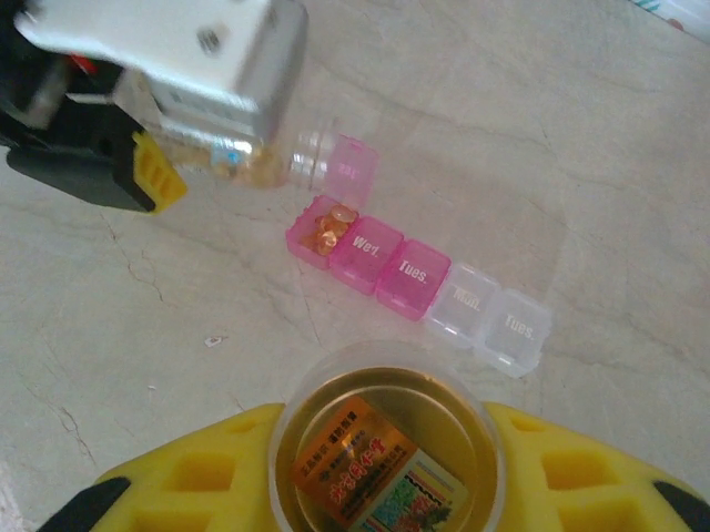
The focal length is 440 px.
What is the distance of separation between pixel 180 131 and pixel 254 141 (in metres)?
0.038

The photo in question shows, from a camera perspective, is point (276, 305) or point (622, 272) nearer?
point (276, 305)

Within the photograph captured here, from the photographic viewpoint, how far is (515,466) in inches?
2.63

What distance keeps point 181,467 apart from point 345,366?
0.031m

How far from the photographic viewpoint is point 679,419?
0.738 feet

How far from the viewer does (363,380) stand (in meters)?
0.073

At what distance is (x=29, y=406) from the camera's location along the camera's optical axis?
19.7 centimetres

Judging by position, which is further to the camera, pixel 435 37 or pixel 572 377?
pixel 435 37

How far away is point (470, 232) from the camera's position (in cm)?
27.6

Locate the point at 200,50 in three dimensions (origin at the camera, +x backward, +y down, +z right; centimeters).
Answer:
(-11.8, -5.9, -4.1)

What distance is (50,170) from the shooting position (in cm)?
16.5

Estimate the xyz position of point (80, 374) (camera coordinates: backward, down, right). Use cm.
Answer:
(-20.7, 5.1, -12.9)

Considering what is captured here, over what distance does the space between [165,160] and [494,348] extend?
0.185 metres

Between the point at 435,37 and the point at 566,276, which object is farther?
the point at 435,37

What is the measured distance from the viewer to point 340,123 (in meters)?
0.316

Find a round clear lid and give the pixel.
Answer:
(383, 454)

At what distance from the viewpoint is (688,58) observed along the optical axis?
41.2cm

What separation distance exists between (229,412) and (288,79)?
15.0 centimetres
